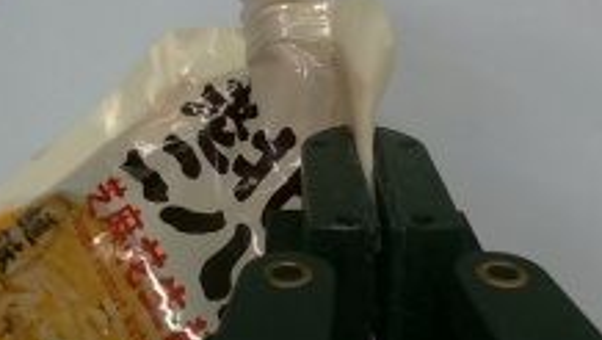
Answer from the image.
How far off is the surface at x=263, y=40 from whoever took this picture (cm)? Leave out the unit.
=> 12.2
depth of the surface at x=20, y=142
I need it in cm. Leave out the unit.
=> 17.2
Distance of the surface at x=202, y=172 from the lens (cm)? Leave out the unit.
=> 12.8
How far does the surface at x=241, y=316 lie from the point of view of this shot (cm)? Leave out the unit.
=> 6.4
